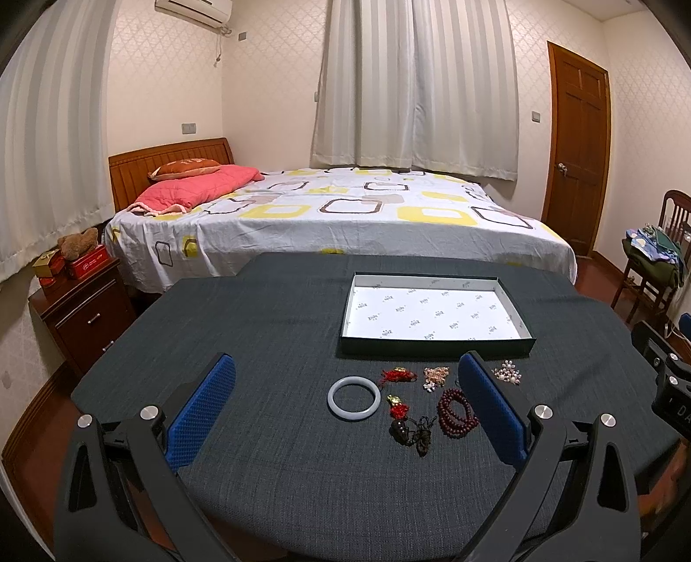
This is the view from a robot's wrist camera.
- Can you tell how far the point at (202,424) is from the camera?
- 76 millimeters
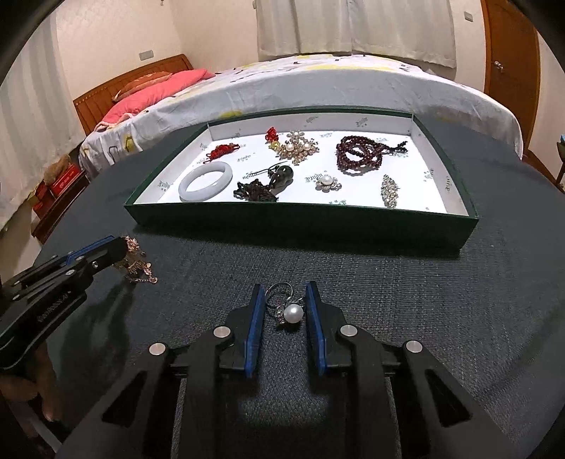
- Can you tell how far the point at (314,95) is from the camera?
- 434 millimeters
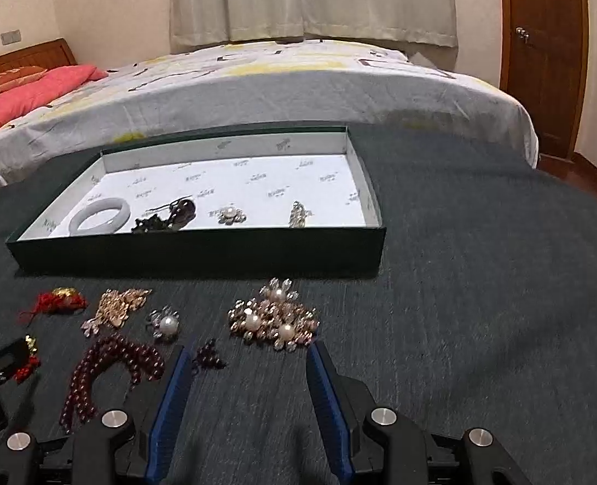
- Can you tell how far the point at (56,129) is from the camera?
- 610 millimeters
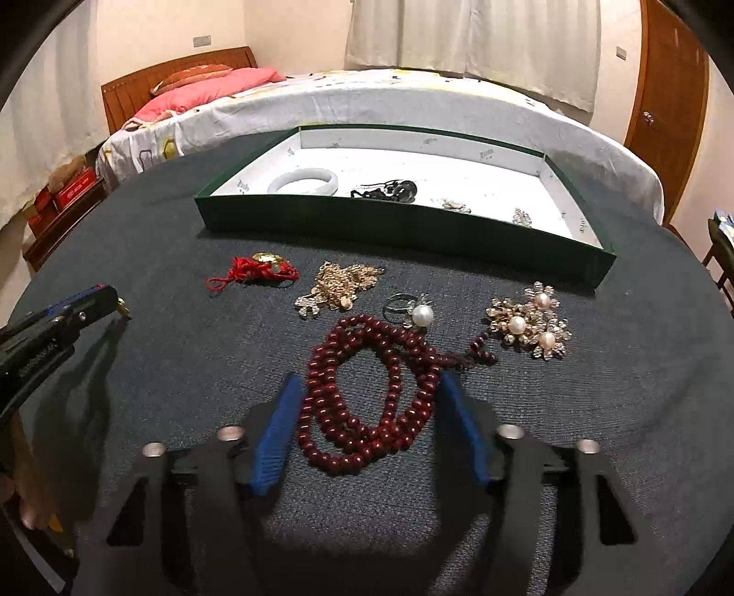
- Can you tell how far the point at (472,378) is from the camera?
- 124 millimeters
